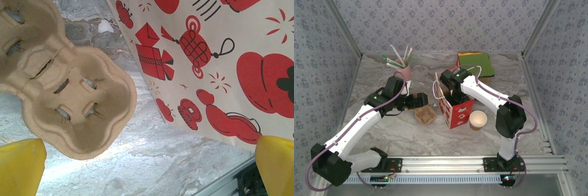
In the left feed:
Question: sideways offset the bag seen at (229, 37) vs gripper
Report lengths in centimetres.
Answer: right by 6.3 centimetres

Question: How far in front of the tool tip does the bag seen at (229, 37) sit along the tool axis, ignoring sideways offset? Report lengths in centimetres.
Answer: 9.0 centimetres

